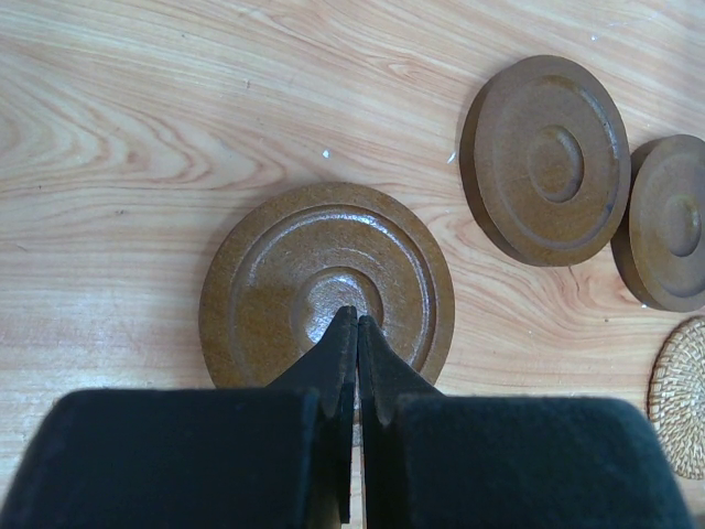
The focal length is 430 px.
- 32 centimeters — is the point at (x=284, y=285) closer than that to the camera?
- Yes.
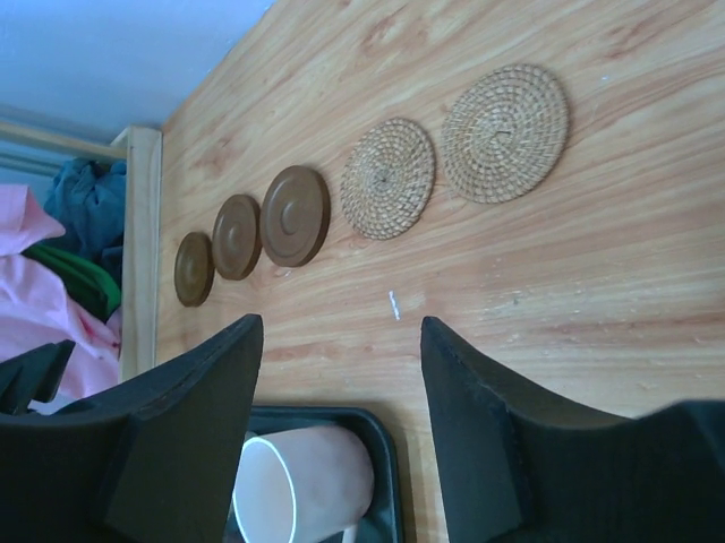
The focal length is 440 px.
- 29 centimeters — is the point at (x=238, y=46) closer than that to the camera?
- No.
